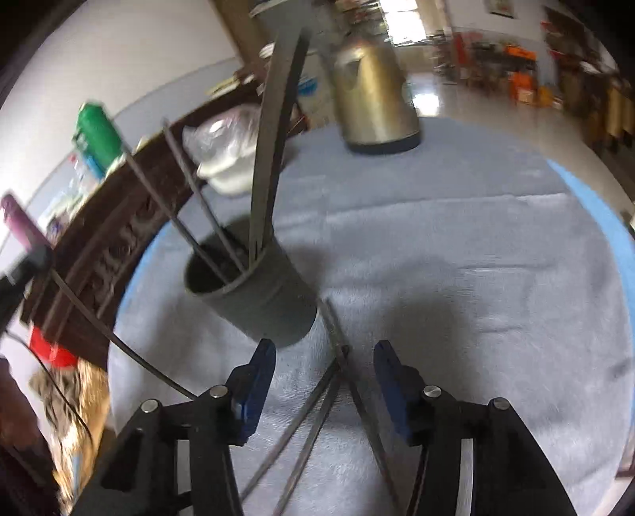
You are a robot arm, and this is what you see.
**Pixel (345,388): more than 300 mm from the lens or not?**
No.

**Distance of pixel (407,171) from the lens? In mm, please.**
336 mm.

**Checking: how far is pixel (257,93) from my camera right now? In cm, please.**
66.6 cm.

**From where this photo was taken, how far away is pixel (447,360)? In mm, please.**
172 mm.

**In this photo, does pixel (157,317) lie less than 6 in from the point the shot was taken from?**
No.

